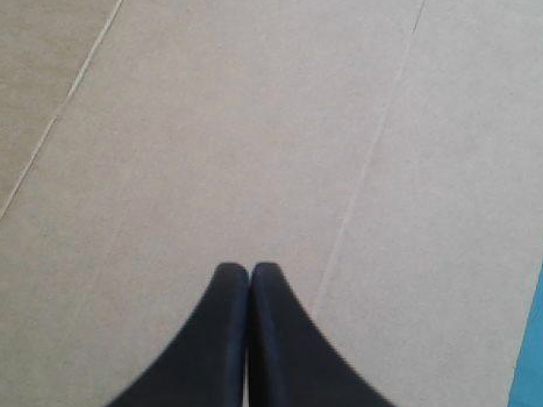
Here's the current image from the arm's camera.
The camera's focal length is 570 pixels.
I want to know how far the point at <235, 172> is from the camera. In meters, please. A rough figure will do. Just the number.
0.33

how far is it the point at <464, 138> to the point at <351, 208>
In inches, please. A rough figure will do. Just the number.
3

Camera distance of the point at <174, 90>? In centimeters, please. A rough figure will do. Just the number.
34

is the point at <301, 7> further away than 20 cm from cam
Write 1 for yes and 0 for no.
1

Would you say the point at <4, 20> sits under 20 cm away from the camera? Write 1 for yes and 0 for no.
0

